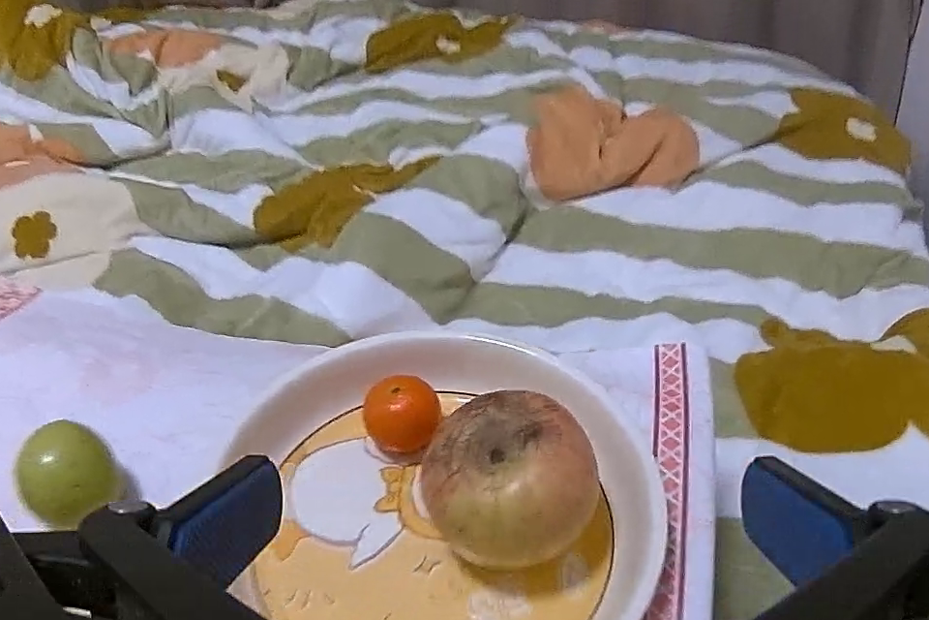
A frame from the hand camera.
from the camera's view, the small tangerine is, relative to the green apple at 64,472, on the right.
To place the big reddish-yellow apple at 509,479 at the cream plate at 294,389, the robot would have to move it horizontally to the left in the image.
